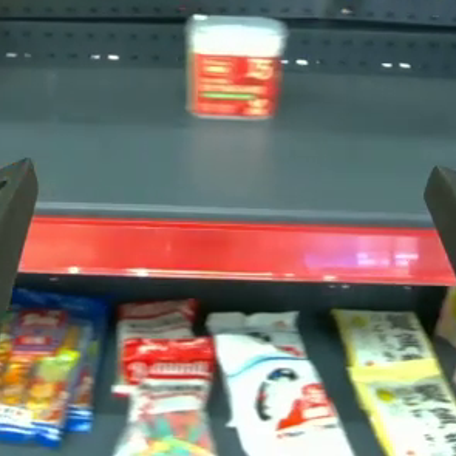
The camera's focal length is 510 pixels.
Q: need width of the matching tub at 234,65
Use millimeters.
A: Maybe 86mm.
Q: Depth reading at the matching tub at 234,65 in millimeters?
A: 465mm.
